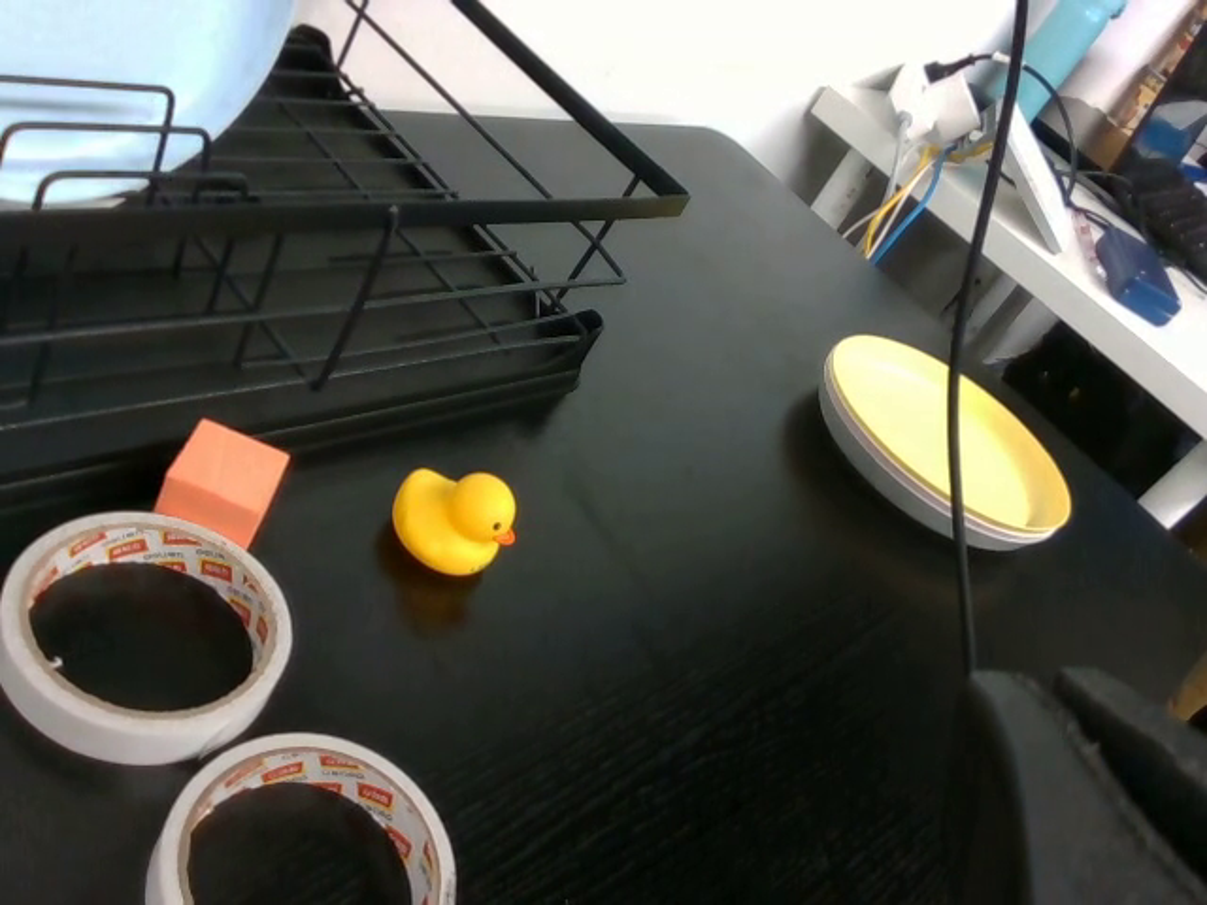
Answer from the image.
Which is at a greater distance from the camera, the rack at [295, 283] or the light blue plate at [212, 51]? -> the rack
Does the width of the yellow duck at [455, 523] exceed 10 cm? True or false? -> false
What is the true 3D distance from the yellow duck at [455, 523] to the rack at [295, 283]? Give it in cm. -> 19.7 cm
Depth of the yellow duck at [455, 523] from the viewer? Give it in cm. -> 49.8 cm
